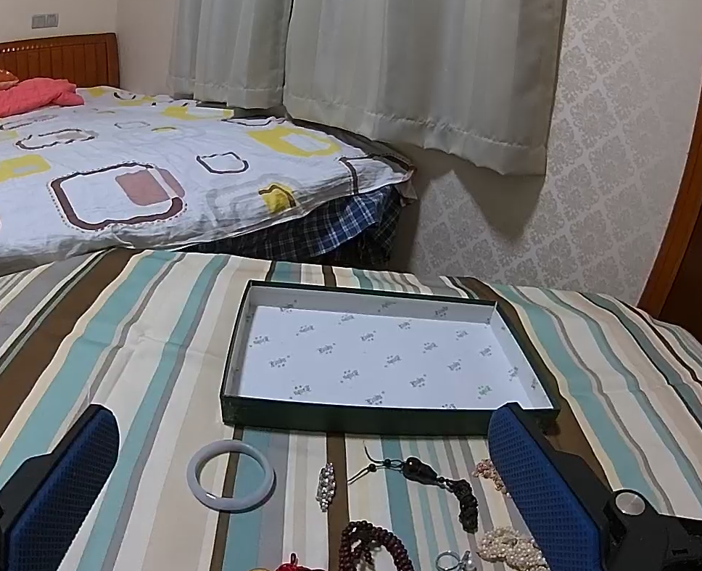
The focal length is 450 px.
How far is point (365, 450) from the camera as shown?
375 mm

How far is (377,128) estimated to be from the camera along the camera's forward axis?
1136 millimetres

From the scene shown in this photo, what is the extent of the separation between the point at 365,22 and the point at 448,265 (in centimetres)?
72.1

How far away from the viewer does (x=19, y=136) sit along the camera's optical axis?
3.551 ft

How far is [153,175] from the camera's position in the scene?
85.1 cm

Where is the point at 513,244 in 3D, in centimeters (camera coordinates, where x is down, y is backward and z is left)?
(-10.8, -112.8, -43.0)

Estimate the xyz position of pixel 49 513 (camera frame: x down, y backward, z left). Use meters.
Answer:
(0.045, -0.065, 0.058)

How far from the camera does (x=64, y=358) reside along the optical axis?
0.398 meters

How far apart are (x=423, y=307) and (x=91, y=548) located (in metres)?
0.463

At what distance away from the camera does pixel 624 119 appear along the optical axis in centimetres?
83.9

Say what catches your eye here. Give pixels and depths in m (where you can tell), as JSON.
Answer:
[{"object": "pearl ring", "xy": [455, 564]}, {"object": "white bangle", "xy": [230, 474]}, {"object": "pearl strand", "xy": [513, 551]}, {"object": "shallow dark green box", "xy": [381, 420], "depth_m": 0.382}, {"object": "bed", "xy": [72, 179], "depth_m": 0.749}, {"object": "dark tasselled pendant", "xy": [429, 476], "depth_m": 0.348}]

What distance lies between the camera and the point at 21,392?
13.47 inches

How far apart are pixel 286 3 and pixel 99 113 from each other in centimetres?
86.7

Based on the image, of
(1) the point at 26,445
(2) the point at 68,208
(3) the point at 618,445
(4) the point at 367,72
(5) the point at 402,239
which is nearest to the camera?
(1) the point at 26,445

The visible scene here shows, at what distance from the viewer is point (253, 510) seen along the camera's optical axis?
0.989ft

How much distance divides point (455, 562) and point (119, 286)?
1.684 ft

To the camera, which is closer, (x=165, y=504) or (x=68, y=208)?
(x=165, y=504)

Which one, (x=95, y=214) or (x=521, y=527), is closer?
(x=521, y=527)
